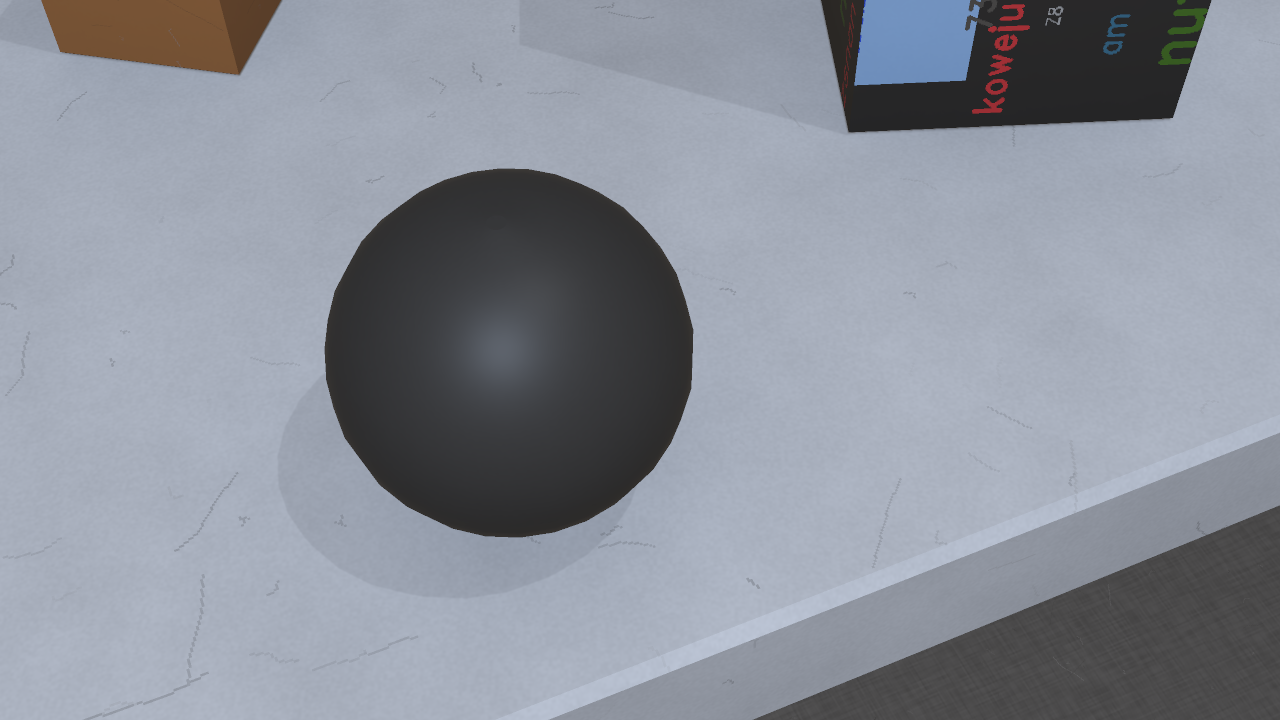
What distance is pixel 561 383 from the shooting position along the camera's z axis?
201 mm

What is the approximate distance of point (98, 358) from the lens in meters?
0.261

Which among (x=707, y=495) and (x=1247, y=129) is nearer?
(x=707, y=495)

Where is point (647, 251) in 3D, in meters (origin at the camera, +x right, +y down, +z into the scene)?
(0.001, -0.015, 0.215)

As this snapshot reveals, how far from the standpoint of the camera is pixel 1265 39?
312mm

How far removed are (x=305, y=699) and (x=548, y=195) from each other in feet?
0.258

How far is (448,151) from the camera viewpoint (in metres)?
0.293

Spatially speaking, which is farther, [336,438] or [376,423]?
[336,438]

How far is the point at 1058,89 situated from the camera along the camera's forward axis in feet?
0.947

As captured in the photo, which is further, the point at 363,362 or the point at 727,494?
the point at 727,494

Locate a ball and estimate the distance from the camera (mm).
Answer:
(509, 352), 199 mm

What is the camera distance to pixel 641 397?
208 millimetres

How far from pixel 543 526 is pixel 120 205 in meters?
0.118

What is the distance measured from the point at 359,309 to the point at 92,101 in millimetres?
125

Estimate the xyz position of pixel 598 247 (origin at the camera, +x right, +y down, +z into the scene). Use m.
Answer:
(-0.006, -0.015, 0.208)

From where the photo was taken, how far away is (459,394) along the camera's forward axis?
0.200 metres

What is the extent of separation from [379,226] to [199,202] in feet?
0.269

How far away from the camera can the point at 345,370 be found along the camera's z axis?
210 millimetres
